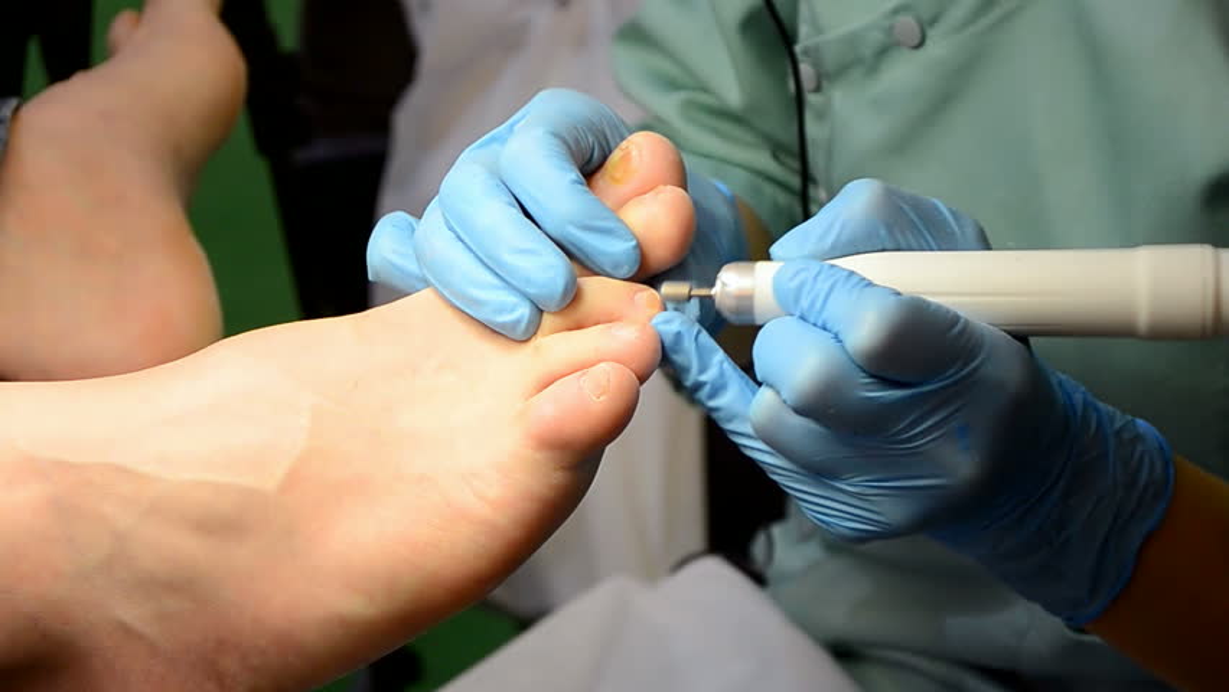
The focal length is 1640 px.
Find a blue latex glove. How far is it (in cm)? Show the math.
Position in the image: (931, 417)
Edges: (667, 313), (1138, 547)
Apparent size = √((1138 - 667)² + (547 - 313)²) = 526 px
True size ≈ 14.5 cm
Depth = focal length × true size / apparent size = 1640 × 14.5 / 526 = 45.2 cm
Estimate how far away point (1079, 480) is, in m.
0.467
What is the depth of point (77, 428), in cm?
44.3
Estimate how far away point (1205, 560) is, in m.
0.476
